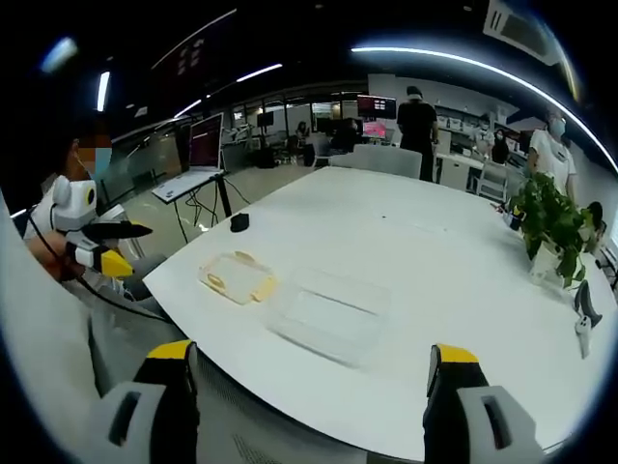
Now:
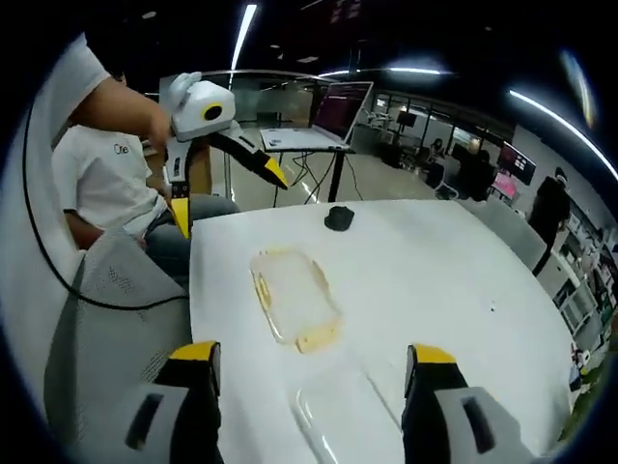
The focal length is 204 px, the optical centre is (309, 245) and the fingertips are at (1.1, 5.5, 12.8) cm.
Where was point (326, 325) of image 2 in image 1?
[264, 278]
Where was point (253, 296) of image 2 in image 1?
[210, 292]
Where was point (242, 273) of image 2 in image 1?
[195, 284]
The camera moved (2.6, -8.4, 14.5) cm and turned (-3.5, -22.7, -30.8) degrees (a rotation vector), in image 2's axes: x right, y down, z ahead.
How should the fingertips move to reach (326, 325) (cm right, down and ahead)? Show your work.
In image 1: (264, 278)
Lens distortion: small
Corrected for the turn = (264, 278) rotated by (3.5, 22.7, 30.8) degrees = (335, 259)
Disparity in y = 259 − 325 = -66 px
Pixels from centre = 259 − 245 = 14 px
Depth = (focal length × move down − pixels from centre × move ahead) / disparity = (204 × (-8.4) − 14 × 14.5) / (-66) = (-1713.6 − 203) / (-66) = -1916.6 / (-66) = 29.0 cm
Right of the camera ≈ 2.6 cm
Down from the camera ≈ 12.0 cm
Offset = (right, down, depth) − fingertips = (2.6, 12.0, 29.0) − (1.1, 5.5, 12.8) = (1.5, 6.5, 16.2) cm
Would the fingertips close on that exact spot? no
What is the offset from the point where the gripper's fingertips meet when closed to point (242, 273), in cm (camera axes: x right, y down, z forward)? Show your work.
In image 1: (195, 284)
Lens distortion: too large to triangulate
Estimated depth ≈ 33.9 cm
Right of the camera ≈ -11.6 cm
Down from the camera ≈ 4.7 cm
Offset = (right, down, depth) − fingertips = (-11.6, 4.7, 33.9) − (1.1, 5.5, 12.8) = (-12.7, -0.8, 21.1) cm
Would the fingertips close on that exact spot? no
